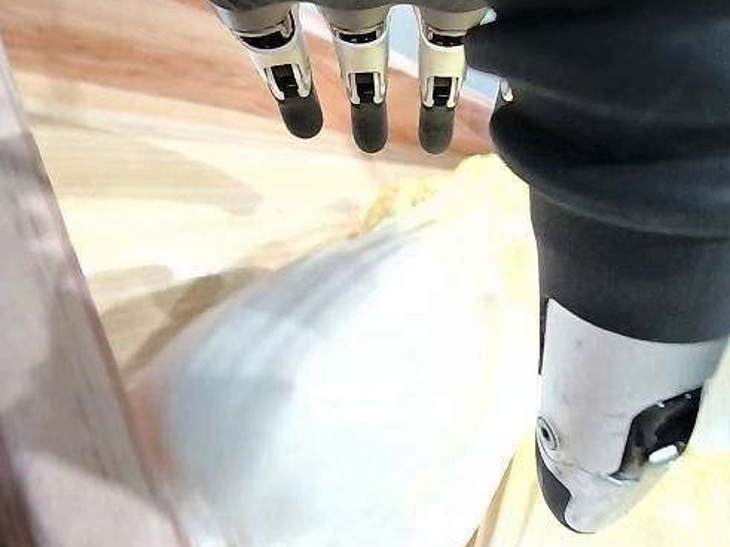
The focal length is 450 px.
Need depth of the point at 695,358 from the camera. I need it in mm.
66 mm.
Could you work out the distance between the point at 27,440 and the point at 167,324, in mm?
101 mm.
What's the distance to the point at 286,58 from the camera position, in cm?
14.1 cm.
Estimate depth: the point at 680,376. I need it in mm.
69 mm.
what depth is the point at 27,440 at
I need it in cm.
7.2 cm.
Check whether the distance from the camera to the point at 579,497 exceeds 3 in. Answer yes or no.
Yes.
